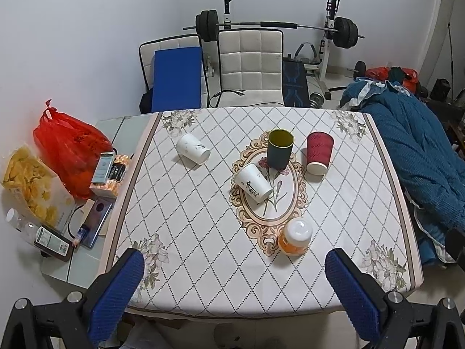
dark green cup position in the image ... (280, 148)
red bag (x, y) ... (65, 149)
